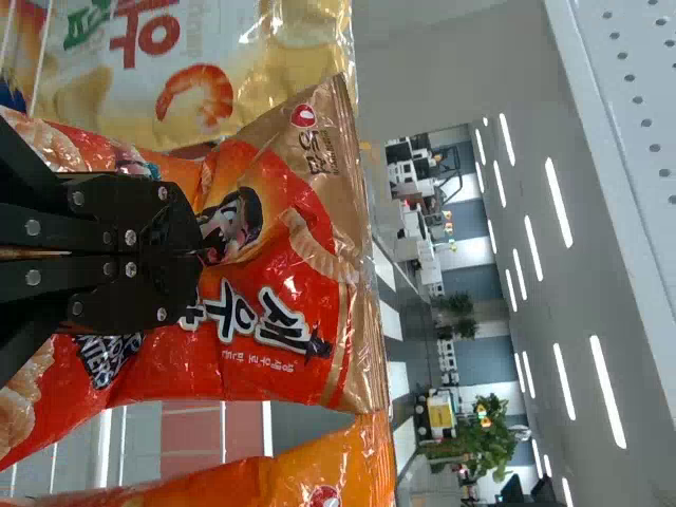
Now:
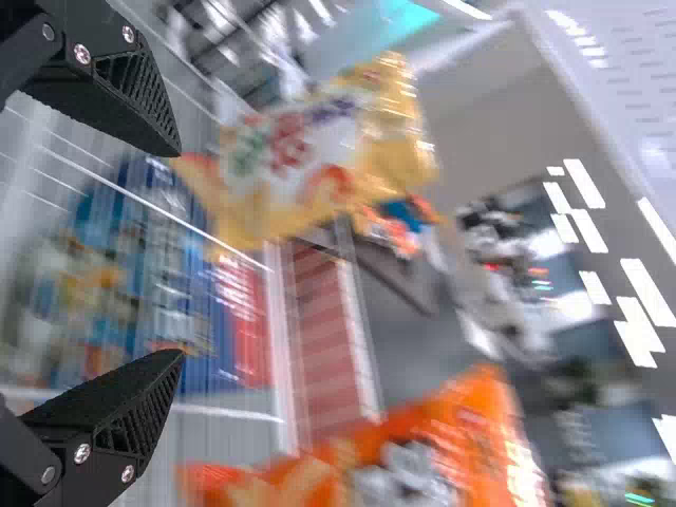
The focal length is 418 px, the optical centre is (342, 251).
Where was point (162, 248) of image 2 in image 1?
out of view
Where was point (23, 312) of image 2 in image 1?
out of view
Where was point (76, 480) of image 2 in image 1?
on the gripper
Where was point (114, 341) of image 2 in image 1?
out of view
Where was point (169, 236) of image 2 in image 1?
out of view
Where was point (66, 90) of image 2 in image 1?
on the gripper
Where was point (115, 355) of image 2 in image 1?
out of view
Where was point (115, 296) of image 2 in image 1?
out of view
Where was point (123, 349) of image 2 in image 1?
out of view
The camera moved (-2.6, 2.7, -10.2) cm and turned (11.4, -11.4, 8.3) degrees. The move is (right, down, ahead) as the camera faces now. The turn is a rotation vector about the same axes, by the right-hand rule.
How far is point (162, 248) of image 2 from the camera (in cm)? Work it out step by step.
Match in image 1: out of view, so can't triangulate
Estimated depth ~ 41.3 cm
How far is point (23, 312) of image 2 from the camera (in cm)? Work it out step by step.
Match in image 1: out of view, so can't triangulate
Estimated depth ~ 39.6 cm
